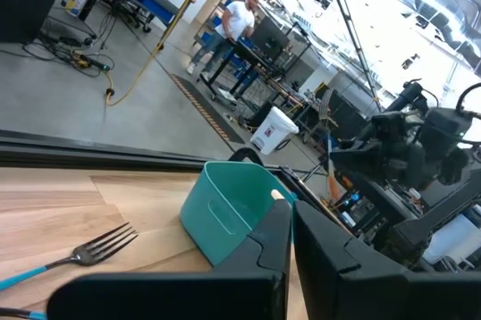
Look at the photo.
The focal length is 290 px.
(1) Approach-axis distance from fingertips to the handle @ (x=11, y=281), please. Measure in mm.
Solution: Approximately 59 millimeters.
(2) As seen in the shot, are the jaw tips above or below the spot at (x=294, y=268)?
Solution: Above.
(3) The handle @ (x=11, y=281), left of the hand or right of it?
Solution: Left.
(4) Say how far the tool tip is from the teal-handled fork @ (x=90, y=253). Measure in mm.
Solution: Approximately 224 millimeters.
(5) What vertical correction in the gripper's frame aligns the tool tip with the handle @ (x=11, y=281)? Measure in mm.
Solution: Down 88 millimeters.
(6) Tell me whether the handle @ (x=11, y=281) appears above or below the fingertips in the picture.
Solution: Below.
